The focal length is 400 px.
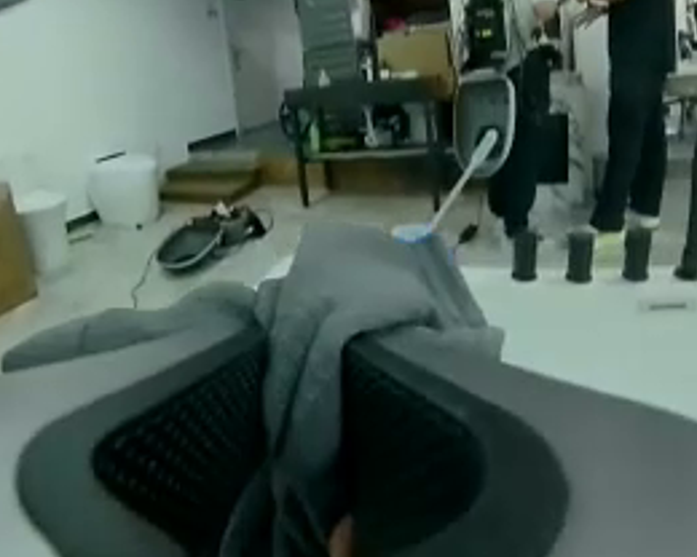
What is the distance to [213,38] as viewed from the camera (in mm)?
3674

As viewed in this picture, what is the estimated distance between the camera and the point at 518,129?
164.2 cm

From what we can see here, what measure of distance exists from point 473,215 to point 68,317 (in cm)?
223.9

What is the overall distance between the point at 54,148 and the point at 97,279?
1172mm

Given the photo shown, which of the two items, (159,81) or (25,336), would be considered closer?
(25,336)

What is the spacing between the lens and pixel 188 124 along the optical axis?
361.7 cm

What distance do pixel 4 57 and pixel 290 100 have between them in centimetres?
201.6

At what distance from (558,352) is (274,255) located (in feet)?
5.769

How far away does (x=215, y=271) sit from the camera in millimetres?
2141

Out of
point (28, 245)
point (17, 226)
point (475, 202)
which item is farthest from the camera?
point (475, 202)

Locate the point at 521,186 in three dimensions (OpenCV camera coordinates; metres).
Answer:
(0.799, -0.384, 1.780)

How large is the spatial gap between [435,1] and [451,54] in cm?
171.7

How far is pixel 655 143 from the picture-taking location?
5.617 feet

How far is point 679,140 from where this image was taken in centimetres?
223.5

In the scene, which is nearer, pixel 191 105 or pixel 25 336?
pixel 25 336

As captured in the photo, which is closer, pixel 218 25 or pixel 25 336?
pixel 25 336

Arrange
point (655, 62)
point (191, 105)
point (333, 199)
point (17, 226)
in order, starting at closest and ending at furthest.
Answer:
point (655, 62) < point (17, 226) < point (333, 199) < point (191, 105)

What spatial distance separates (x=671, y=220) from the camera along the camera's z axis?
6.318 ft

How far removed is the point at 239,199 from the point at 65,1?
2.100 metres

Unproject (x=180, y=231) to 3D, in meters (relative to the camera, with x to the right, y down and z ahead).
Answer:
(-0.993, -0.240, 2.309)

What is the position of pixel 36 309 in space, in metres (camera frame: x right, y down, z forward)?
(-1.553, 0.264, 1.796)

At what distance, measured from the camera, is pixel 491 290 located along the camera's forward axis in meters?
0.722

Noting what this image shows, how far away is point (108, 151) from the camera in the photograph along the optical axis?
2.797 m
